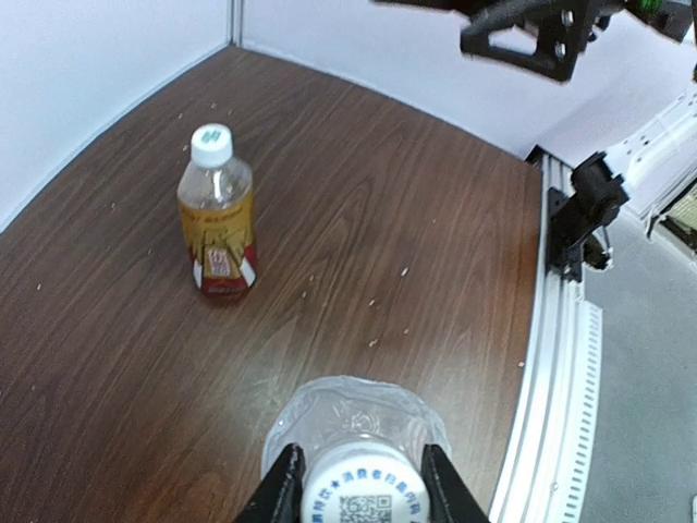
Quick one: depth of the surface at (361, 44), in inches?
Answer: 24.5 in
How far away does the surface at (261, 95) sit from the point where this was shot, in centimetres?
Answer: 57.1 cm
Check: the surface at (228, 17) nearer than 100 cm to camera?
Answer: yes
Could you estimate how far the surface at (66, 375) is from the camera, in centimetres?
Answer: 28.7 cm
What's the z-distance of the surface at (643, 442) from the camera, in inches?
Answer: 14.7 in
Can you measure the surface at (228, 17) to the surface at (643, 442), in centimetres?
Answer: 108.8 cm
